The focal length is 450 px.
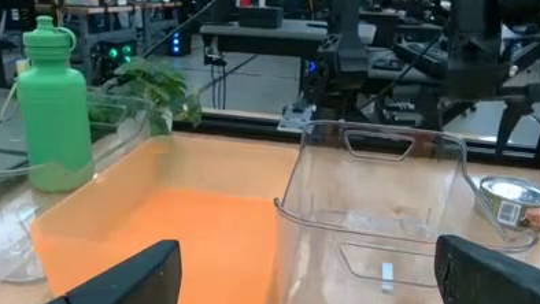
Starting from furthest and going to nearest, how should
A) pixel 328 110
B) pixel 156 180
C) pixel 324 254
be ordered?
pixel 328 110 → pixel 156 180 → pixel 324 254

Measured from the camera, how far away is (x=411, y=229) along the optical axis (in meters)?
0.493

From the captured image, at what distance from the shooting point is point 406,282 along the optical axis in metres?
0.301

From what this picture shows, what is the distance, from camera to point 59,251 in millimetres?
317

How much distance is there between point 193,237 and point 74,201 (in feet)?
0.412

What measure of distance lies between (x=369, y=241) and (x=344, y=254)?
2.3cm

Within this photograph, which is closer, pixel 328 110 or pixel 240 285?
pixel 240 285

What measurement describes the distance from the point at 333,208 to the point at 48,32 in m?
0.371

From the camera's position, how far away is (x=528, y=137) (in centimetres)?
75.5

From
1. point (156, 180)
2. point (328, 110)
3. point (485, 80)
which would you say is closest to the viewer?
point (485, 80)

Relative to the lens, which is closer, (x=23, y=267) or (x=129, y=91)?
(x=23, y=267)

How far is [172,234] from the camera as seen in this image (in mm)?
457

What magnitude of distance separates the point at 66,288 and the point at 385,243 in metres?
0.237

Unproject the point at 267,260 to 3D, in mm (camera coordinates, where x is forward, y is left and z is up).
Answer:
(424, 2, -105)

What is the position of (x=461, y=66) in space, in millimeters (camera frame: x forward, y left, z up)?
(475, -202, 90)

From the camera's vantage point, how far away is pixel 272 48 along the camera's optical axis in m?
1.187

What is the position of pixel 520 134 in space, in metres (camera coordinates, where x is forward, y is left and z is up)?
(0.766, -0.430, 0.029)

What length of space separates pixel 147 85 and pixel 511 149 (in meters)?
0.595

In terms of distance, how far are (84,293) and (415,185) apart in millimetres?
465

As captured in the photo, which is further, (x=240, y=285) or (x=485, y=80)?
(x=485, y=80)

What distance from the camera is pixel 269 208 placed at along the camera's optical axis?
1.730 ft

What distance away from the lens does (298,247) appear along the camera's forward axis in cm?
30.4

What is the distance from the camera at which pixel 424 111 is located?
1.842 ft
